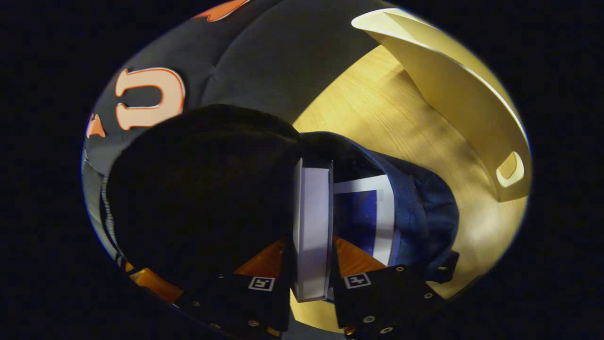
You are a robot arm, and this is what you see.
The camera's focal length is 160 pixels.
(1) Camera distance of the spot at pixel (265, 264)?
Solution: Measured from the camera, the spot at pixel (265, 264) is 9.0 centimetres away.
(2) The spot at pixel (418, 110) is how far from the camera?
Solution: The spot at pixel (418, 110) is at a depth of 17.3 centimetres.
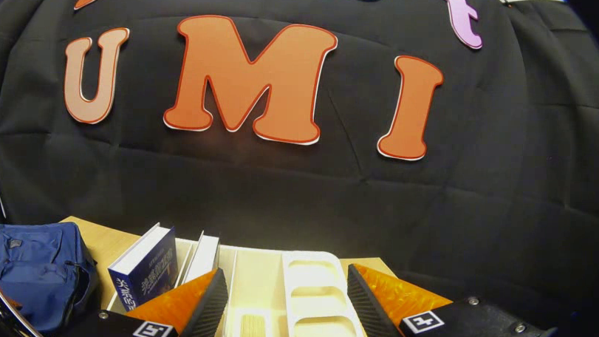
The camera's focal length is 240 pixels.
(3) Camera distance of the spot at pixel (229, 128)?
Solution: Measured from the camera, the spot at pixel (229, 128) is 48.1 centimetres away.
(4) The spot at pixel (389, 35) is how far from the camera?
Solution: The spot at pixel (389, 35) is at a depth of 44.9 centimetres.
